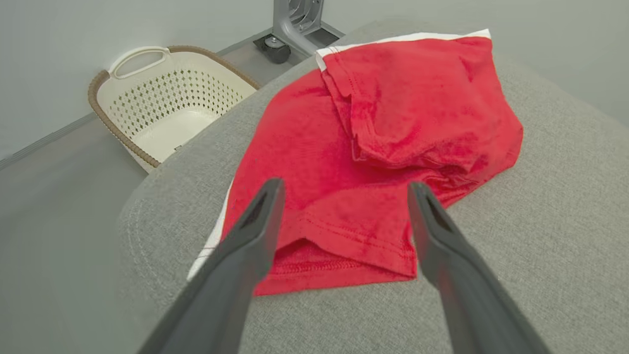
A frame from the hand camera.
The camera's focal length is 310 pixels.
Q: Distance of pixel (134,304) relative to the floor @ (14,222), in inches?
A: It's about 18.5 in.
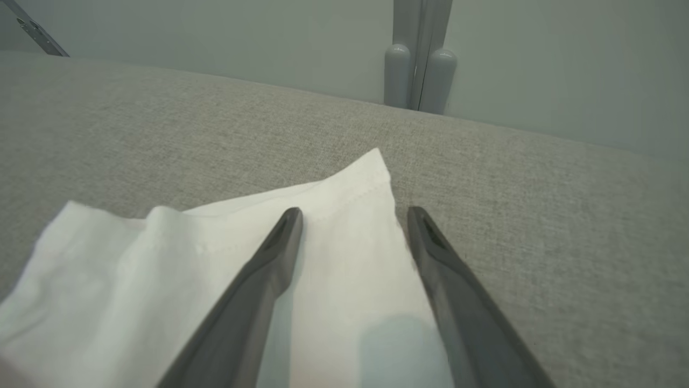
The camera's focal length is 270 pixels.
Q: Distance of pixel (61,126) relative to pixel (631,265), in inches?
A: It's about 11.5 in.
